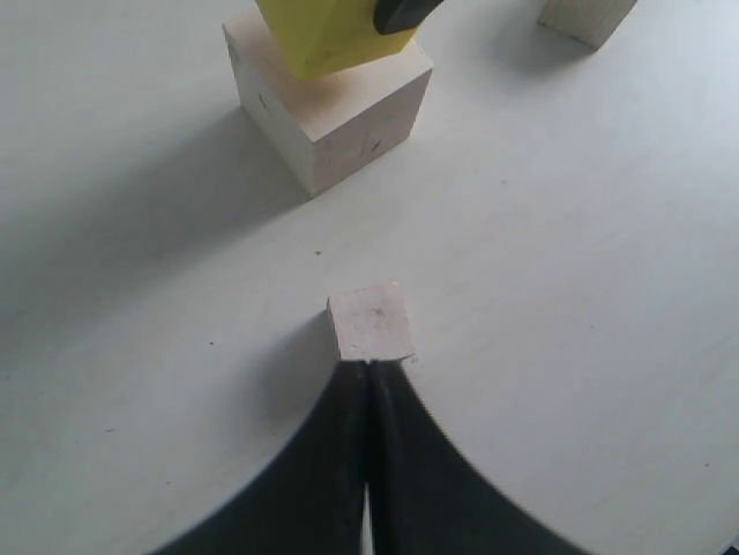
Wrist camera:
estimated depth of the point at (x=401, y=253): 35.1 centimeters.
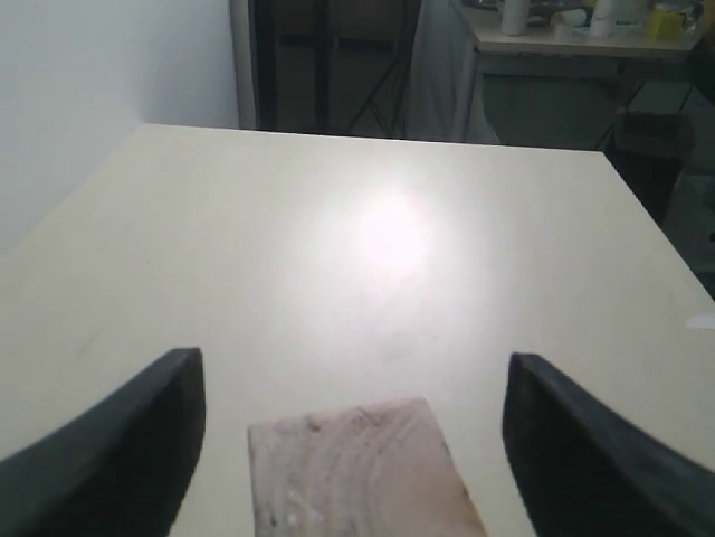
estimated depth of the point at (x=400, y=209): 65.6 centimeters.
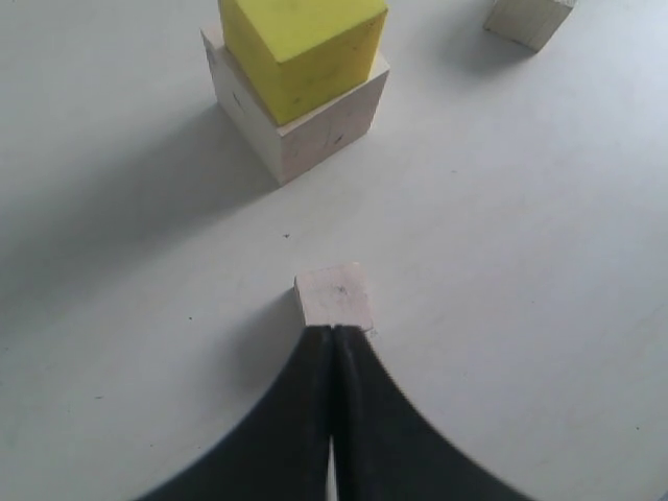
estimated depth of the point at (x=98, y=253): 33.3 centimeters.
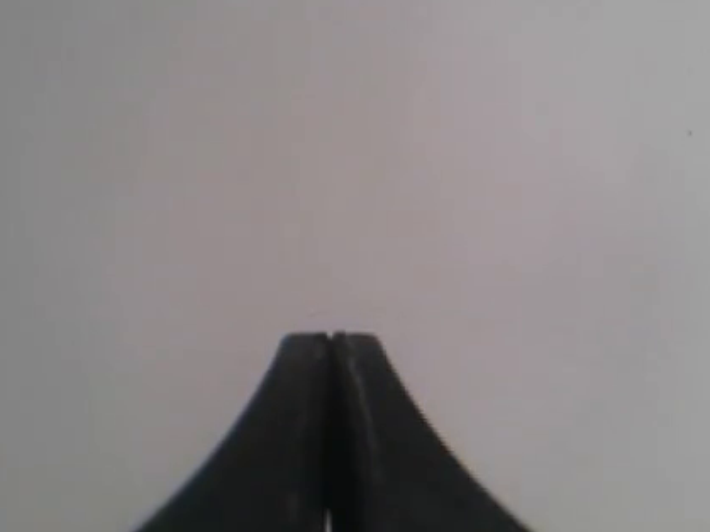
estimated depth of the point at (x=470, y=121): 46.1 centimeters.
